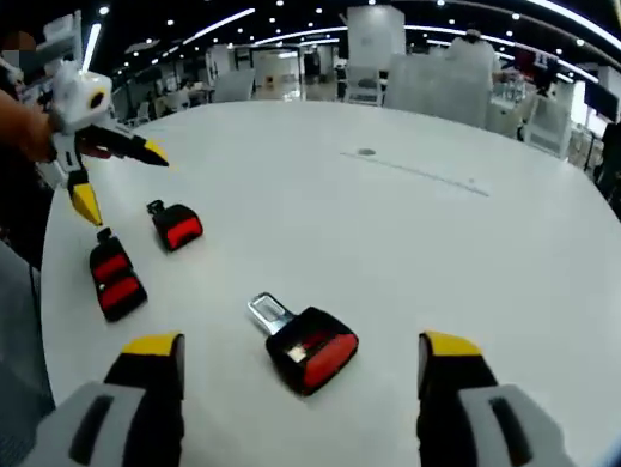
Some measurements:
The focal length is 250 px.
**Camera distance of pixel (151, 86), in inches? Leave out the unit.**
175.6

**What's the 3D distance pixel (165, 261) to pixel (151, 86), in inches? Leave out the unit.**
260.7

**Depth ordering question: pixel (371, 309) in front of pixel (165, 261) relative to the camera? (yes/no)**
yes

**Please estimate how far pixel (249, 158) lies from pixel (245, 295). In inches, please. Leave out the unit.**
14.2

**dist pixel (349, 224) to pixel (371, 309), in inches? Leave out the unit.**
4.8

